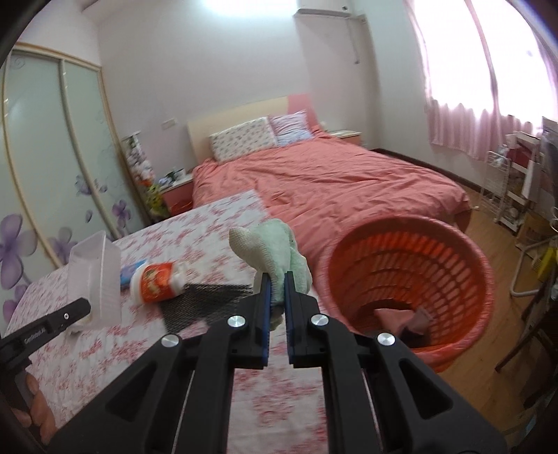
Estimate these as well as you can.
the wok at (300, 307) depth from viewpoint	no wok in this image
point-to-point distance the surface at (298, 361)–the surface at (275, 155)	79 inches
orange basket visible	yes
